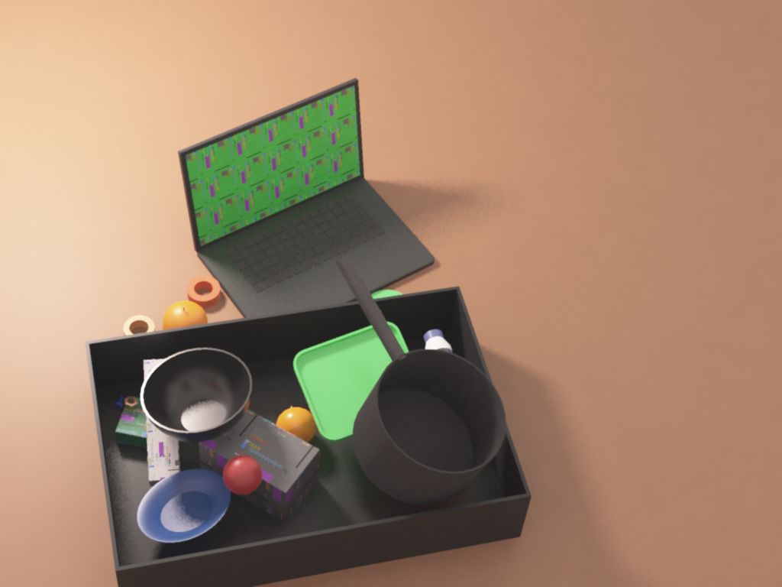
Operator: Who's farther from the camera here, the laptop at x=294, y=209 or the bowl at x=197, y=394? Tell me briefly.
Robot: Looks like the laptop.
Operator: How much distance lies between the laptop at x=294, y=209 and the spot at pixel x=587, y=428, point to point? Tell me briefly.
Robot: ~66 cm
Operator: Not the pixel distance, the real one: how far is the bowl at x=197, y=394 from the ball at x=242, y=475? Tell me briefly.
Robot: Around 19 cm, point to point.
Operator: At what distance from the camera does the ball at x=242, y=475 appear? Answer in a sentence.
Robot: It's 204 cm away.
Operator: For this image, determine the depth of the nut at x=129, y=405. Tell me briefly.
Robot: Around 220 cm.
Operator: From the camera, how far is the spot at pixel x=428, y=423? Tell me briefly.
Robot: Depth: 214 cm.
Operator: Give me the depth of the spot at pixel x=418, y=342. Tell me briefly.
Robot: 237 cm.
